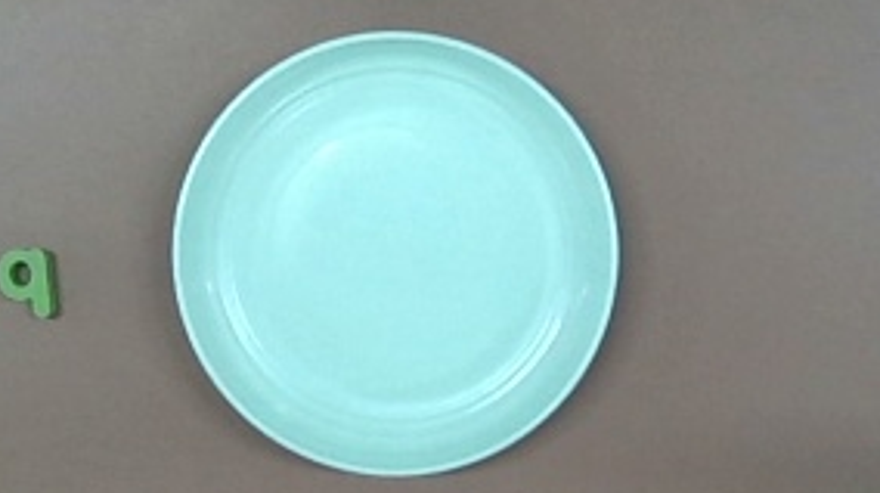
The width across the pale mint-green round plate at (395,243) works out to 20.0 centimeters.
